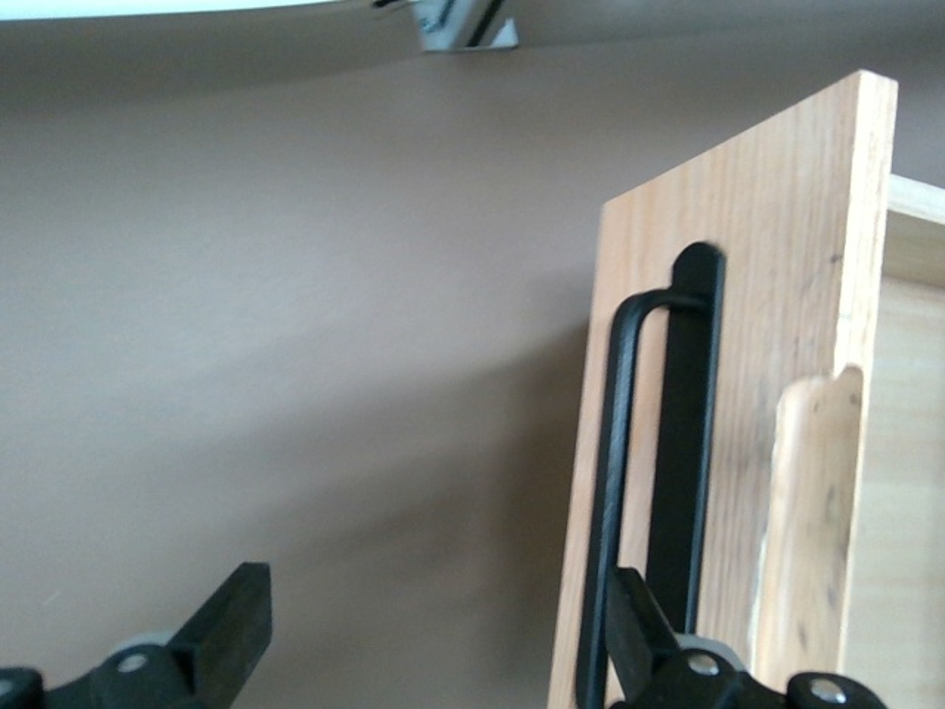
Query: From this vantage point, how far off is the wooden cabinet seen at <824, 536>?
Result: approx. 17.1 centimetres
